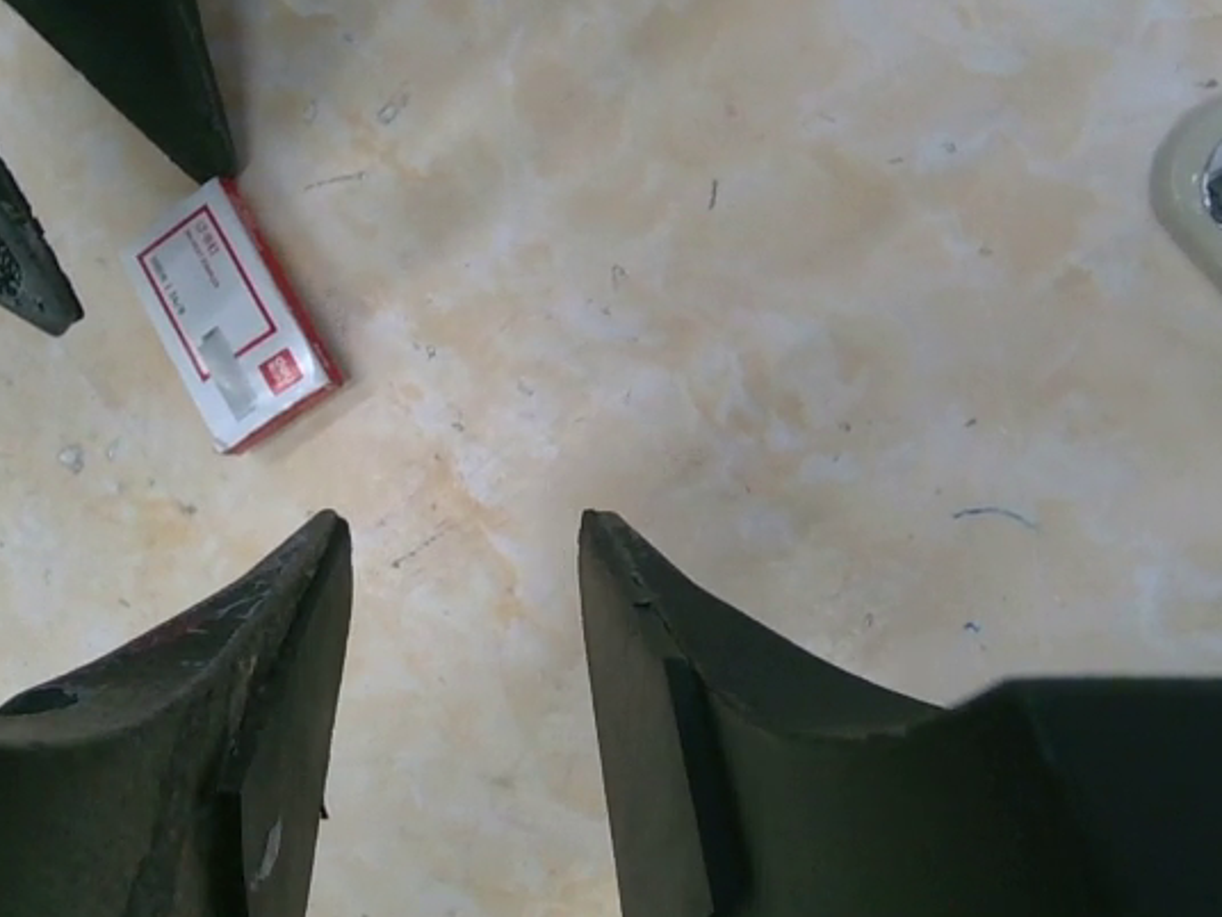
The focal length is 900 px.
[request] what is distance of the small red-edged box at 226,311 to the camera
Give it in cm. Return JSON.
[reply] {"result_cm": 25}
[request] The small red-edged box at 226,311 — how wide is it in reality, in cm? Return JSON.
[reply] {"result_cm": 4}
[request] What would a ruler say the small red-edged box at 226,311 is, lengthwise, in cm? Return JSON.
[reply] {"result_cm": 7}
